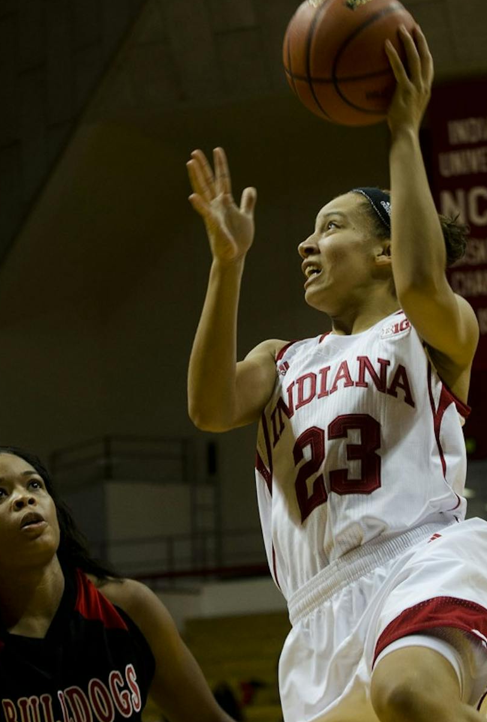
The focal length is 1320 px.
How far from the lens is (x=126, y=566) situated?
1516 cm

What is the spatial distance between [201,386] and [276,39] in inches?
389

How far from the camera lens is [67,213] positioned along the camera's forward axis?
14898 mm

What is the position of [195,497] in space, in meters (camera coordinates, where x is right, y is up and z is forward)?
(-0.59, -1.67, 16.07)

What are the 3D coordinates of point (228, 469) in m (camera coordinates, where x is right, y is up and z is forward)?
(-0.19, -1.35, 16.40)

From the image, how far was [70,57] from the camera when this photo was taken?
44.7 ft

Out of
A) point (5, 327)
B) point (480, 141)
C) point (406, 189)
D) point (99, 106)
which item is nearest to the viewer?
point (406, 189)

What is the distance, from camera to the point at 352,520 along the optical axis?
3038 mm

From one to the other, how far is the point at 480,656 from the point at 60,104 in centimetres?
1173

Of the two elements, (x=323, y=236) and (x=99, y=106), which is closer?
(x=323, y=236)

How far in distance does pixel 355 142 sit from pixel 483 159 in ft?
13.8

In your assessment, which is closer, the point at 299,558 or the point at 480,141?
the point at 299,558

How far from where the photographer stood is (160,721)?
11300mm

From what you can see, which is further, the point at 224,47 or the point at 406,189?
the point at 224,47

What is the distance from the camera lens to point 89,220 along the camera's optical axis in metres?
15.4

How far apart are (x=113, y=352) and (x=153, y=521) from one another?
288cm

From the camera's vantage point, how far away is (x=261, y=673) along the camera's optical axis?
12.1 metres

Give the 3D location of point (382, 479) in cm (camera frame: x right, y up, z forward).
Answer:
(32, -28, 306)

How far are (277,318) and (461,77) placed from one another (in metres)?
4.44

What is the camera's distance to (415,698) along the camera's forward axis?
2527 mm

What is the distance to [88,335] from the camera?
17.2 metres

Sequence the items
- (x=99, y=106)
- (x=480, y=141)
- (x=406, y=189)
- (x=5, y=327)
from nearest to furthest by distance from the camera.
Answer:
(x=406, y=189) < (x=480, y=141) < (x=99, y=106) < (x=5, y=327)

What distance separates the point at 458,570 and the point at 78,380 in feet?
47.5
